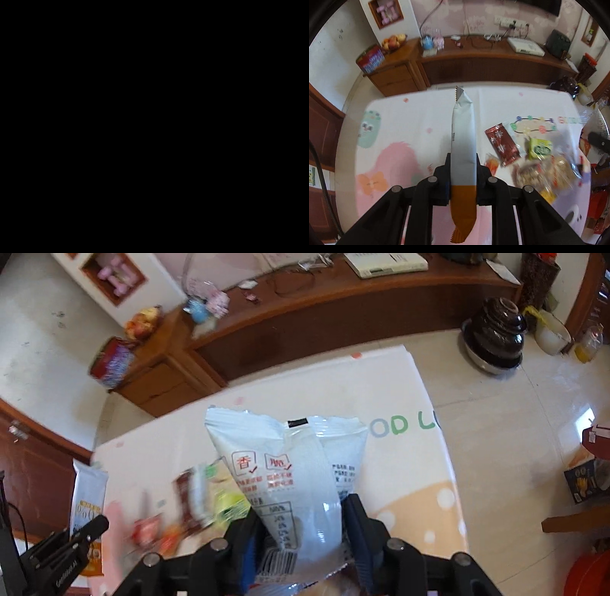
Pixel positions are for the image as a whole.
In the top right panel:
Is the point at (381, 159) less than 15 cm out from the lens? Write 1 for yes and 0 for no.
0
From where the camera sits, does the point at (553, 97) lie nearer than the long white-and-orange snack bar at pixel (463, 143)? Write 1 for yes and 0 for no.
0
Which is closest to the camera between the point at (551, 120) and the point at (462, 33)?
The point at (551, 120).
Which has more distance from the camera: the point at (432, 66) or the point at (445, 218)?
The point at (432, 66).
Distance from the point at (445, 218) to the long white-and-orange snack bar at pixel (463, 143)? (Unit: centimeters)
18.1 cm.
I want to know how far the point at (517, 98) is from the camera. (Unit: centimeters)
25.9 cm.
